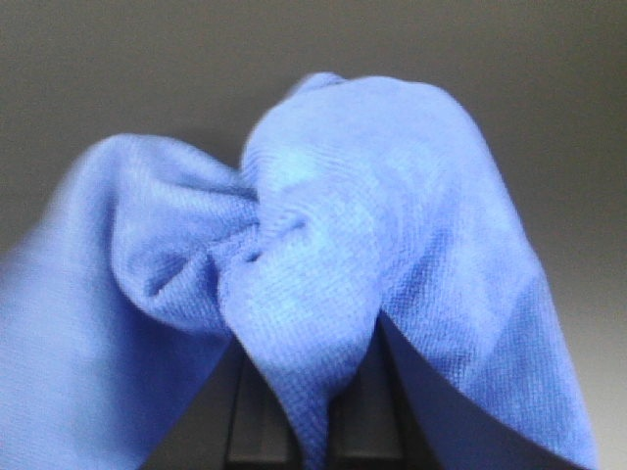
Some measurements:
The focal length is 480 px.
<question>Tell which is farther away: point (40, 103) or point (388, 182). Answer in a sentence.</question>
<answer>The farther one is point (40, 103).</answer>
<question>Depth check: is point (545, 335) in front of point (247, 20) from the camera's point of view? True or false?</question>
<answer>true</answer>
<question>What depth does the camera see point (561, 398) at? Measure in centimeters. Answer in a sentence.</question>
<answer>It's 14.3 cm away.</answer>
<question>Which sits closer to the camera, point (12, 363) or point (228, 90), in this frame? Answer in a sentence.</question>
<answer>It's point (12, 363).</answer>
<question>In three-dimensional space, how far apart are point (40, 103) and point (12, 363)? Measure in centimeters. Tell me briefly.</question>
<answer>~9.0 cm</answer>
